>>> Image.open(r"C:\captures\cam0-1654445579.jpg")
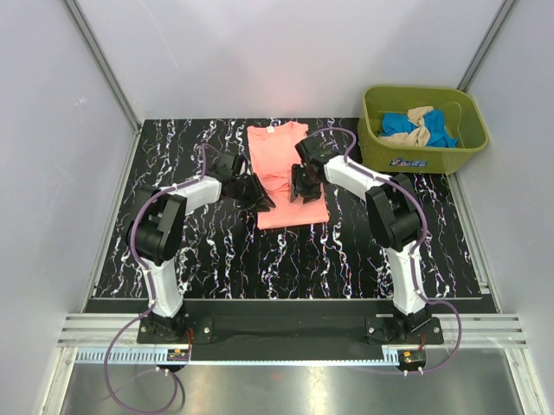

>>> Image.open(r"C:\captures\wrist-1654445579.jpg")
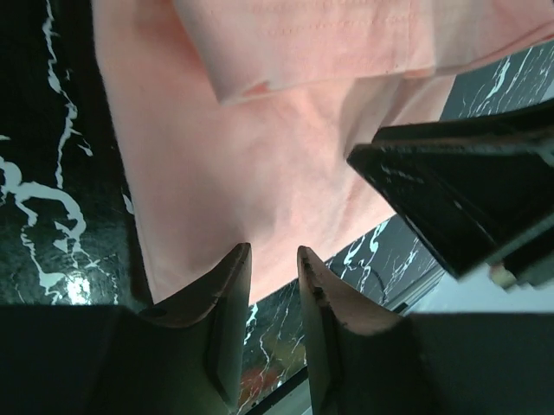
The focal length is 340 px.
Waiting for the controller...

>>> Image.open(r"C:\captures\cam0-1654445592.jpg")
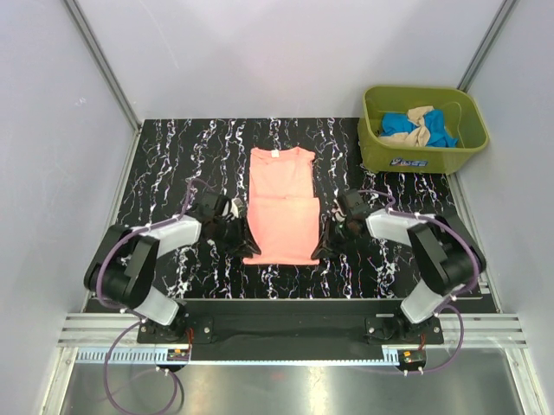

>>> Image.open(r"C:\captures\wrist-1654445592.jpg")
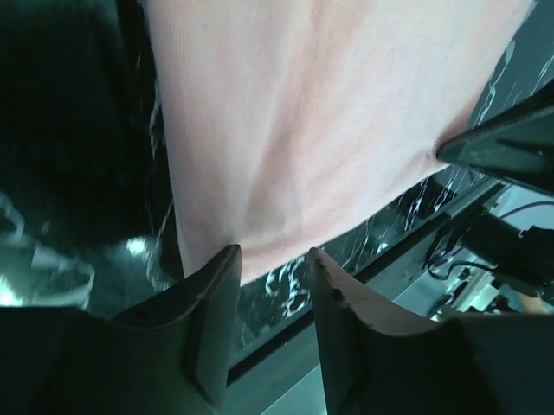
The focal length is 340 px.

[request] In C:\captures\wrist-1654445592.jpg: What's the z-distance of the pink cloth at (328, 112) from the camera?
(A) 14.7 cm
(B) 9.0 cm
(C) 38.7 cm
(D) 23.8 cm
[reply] A
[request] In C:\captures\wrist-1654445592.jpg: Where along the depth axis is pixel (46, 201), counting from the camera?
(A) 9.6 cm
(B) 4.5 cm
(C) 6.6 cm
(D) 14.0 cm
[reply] A
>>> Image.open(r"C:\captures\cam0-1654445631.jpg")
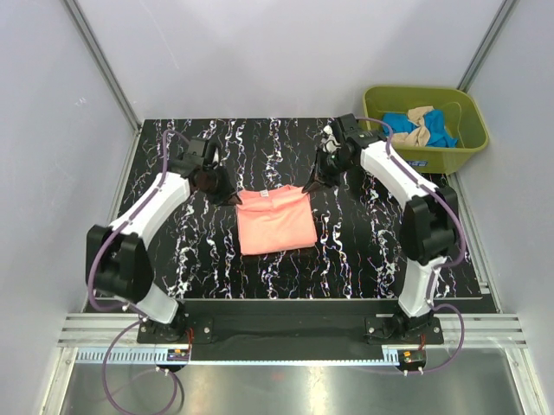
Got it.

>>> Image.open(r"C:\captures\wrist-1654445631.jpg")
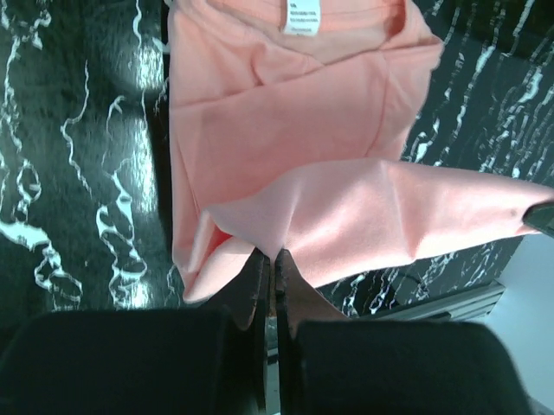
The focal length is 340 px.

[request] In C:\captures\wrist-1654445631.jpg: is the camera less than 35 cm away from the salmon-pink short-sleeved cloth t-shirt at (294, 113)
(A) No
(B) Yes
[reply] B
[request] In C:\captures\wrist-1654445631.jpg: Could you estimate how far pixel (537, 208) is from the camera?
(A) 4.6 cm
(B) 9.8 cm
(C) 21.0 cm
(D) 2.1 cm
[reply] C
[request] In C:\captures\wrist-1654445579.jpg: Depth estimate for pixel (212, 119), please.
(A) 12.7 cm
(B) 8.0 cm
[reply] A
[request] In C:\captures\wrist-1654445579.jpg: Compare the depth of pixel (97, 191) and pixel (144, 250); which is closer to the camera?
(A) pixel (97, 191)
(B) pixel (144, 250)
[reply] A
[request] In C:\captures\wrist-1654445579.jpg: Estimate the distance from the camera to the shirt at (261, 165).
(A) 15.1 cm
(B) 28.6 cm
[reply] A
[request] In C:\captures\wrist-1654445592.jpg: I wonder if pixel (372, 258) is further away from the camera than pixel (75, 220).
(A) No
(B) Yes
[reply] B
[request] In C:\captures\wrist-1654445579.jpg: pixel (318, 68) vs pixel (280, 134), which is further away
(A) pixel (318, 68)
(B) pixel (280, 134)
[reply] B
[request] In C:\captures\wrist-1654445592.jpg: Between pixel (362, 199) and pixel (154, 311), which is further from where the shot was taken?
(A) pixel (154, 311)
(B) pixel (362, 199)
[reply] B
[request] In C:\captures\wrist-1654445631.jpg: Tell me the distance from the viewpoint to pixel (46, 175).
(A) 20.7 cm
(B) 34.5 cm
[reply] A
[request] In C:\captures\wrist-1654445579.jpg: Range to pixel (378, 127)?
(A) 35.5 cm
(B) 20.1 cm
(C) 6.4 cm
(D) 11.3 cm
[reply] B
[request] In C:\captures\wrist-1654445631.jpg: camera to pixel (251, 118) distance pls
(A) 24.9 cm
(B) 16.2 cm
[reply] A
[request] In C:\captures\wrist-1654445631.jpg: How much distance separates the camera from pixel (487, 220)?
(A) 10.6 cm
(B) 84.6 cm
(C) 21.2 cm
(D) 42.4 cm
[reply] C
